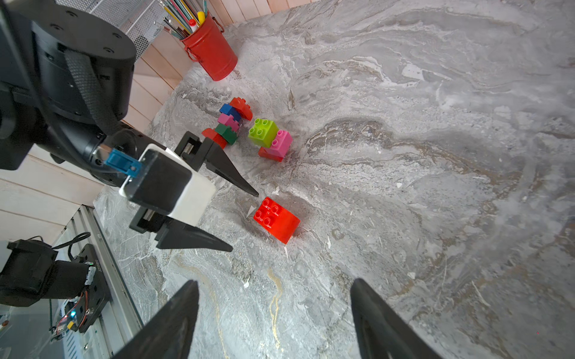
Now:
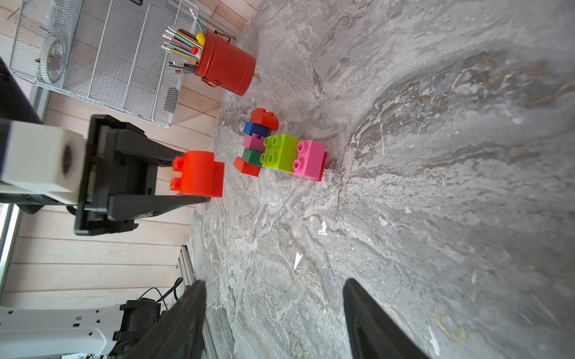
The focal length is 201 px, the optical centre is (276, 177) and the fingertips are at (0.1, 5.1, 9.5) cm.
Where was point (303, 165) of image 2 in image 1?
[279, 144]
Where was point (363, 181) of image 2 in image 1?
[309, 166]
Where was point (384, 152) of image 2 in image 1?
[324, 153]
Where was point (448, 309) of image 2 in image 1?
[338, 227]
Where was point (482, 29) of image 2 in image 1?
[377, 111]
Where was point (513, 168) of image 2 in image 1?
[374, 170]
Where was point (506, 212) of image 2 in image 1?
[368, 186]
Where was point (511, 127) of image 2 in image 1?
[377, 154]
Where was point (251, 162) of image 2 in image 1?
[223, 135]
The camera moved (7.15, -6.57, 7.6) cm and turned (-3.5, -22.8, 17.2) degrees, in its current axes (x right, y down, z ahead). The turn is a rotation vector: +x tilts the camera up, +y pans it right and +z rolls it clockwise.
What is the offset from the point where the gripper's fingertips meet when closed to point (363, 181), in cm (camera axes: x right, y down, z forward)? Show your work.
Match in image 1: (309, 166)
Lens distortion: small
With the camera's turn undone = (309, 166) rotated by (3.5, 22.8, -17.2) degrees = (393, 127)
Disparity in y = 127 - 181 = -54 px
Pixels from centre = 127 - 177 = -50 px
Depth = (focal length * move down - pixels from centre * move ahead) / disparity = (201 * (-6.57) - (-50) * 7.6) / (-54) = (-1320.57 - (-380)) / (-54) = -940.57 / (-54) = 17.4 cm
Right of the camera = (x - centre x) * depth / focal length = (363 - 276) * 17.4 / 201 = 7.5 cm
Down from the camera = (y - centre y) * depth / focal length = (181 - 177) * 17.4 / 201 = 0.3 cm
Offset = (right, down, depth) - fingertips = (7.5, 0.3, 17.4) - (0.1, 5.1, 9.5) = (7.4, -4.8, 7.9) cm
Between the fingers? no
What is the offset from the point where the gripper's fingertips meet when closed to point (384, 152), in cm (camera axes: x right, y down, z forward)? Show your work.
Match in image 1: (324, 153)
Lens distortion: small
With the camera's turn undone = (324, 153) rotated by (3.5, 22.8, -17.2) degrees = (409, 105)
Disparity in y = 105 - 152 = -47 px
Pixels from centre = 105 - 177 = -72 px
Depth = (focal length * move down - pixels from centre * move ahead) / disparity = (201 * (-6.57) - (-72) * 7.6) / (-47) = (-1320.57 - (-547.2)) / (-47) = -773.37 / (-47) = 16.5 cm
Right of the camera ~ 9.0 cm
Down from the camera ~ -1.9 cm
Offset = (right, down, depth) - fingertips = (9.0, -1.9, 16.5) - (0.1, 5.1, 9.5) = (8.9, -7.0, 7.0) cm
Between the fingers? no
